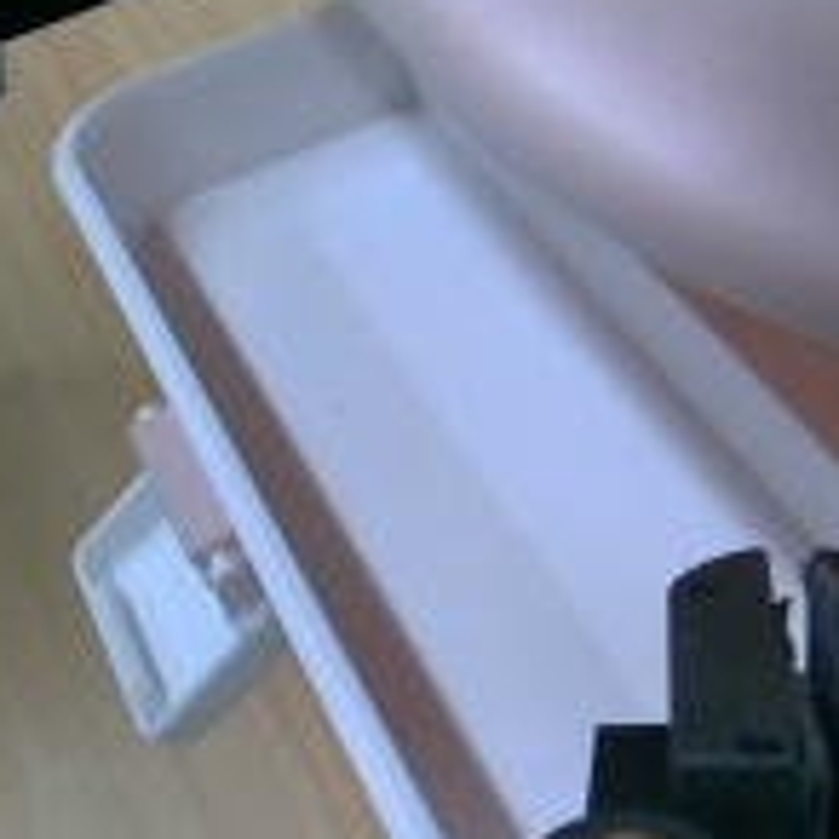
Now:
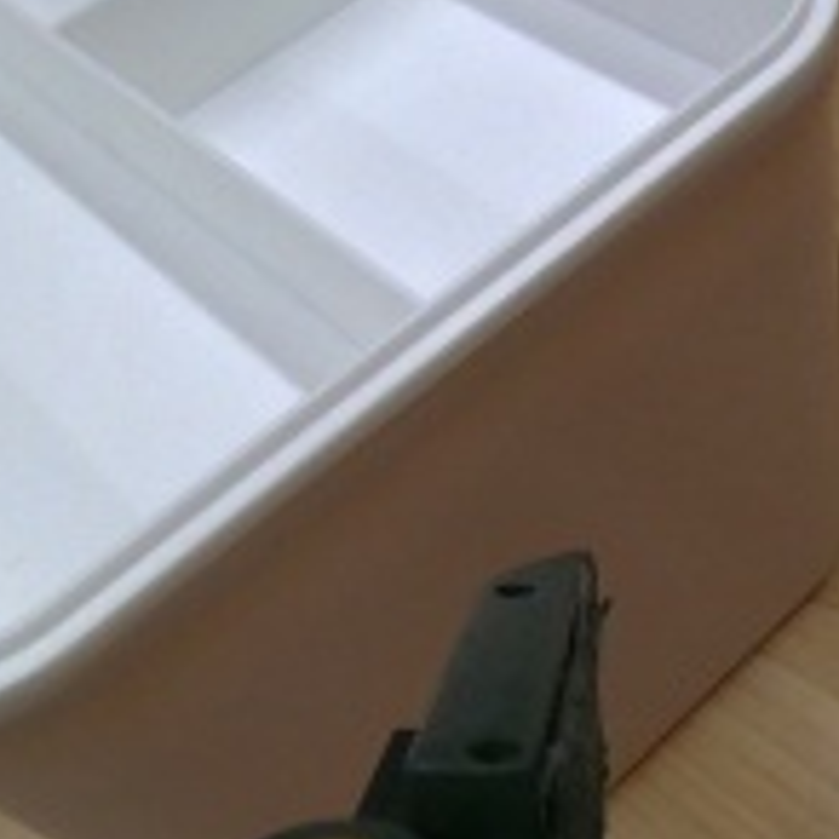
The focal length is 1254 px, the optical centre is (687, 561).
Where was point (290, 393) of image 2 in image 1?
hidden
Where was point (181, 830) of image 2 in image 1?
out of view
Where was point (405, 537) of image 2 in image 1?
out of view
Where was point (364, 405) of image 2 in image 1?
out of view
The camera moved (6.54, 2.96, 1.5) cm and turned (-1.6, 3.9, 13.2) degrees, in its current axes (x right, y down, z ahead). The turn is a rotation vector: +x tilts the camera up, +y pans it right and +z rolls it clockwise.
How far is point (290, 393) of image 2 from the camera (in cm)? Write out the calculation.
Same point in image 1: hidden, so can't triangulate
Estimated depth ~ 17.4 cm
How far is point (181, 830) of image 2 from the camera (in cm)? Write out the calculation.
Same point in image 1: out of view, so can't triangulate
Estimated depth ~ 15.9 cm
